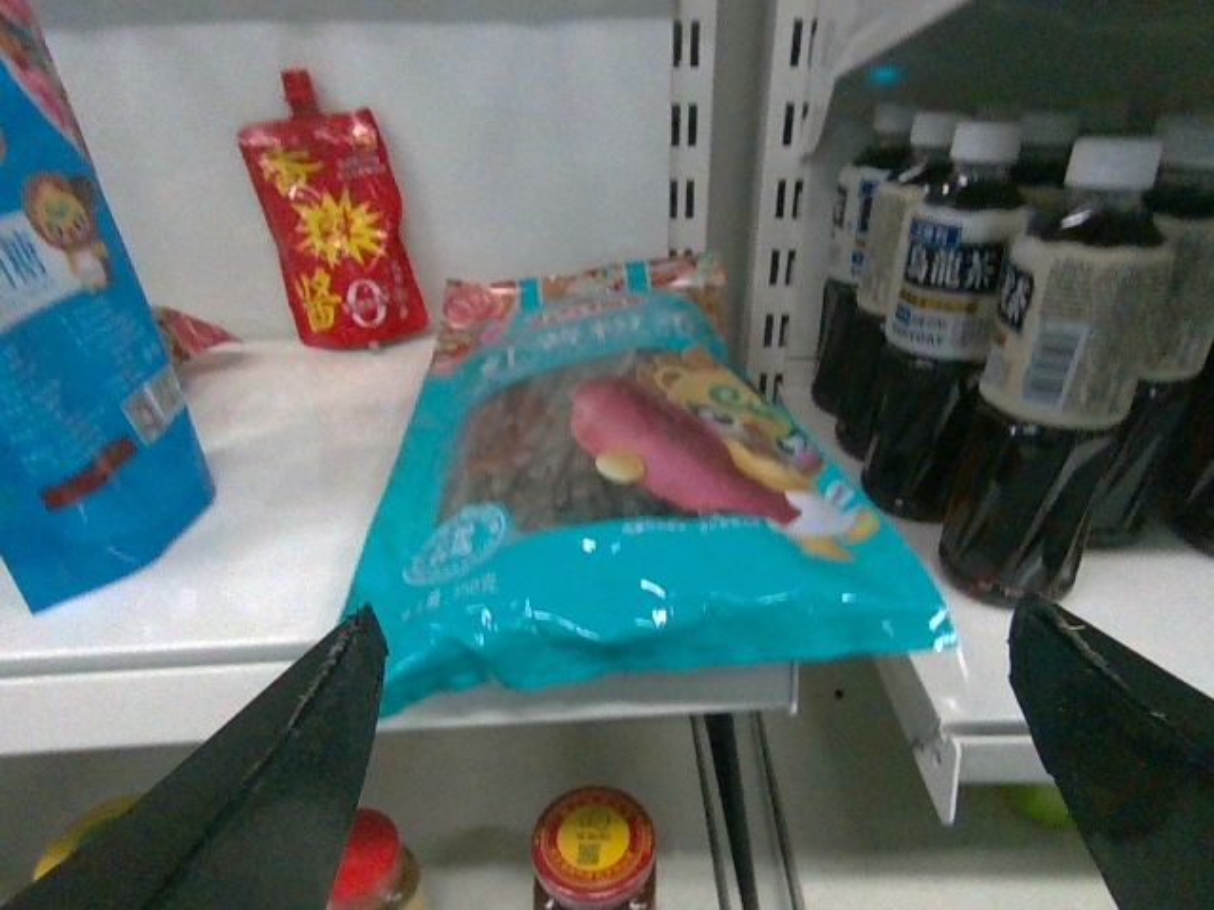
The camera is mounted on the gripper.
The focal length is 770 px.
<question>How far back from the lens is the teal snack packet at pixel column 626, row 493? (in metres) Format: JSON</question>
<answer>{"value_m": 0.291}</answer>
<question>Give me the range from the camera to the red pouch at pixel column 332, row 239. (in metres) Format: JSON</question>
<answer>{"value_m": 0.518}</answer>
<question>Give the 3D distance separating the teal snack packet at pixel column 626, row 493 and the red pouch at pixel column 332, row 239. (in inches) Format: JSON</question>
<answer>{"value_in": 13.5}</answer>
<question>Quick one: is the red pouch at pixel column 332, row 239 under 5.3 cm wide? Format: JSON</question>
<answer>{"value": false}</answer>
